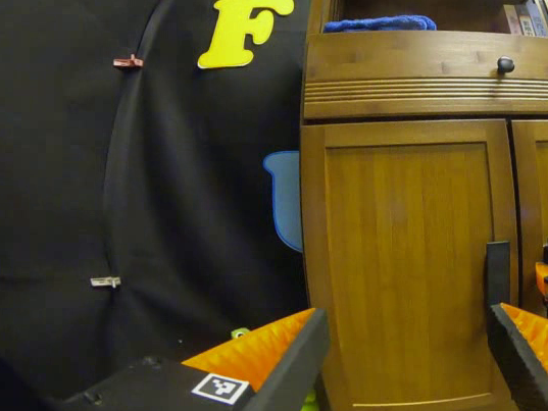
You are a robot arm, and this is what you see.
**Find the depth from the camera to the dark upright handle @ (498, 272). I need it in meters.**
Its depth is about 0.312 m.

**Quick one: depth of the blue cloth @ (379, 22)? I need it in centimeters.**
Estimated at 42.4 cm.

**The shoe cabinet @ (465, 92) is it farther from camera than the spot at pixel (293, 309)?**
no

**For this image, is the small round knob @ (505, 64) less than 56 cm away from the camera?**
yes

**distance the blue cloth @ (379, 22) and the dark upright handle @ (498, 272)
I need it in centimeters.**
45.9 cm or so.

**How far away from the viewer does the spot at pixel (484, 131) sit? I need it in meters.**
0.341 m.

